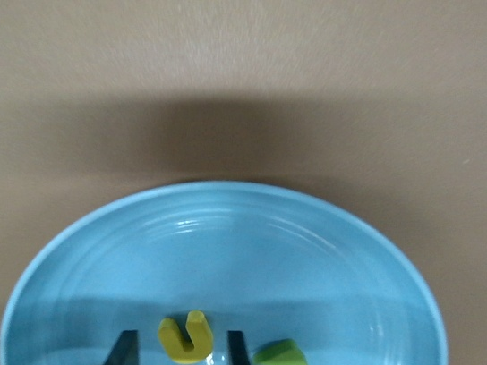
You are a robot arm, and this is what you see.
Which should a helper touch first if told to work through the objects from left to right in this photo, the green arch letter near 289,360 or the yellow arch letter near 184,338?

The yellow arch letter

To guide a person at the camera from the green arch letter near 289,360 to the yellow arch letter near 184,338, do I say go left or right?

Left

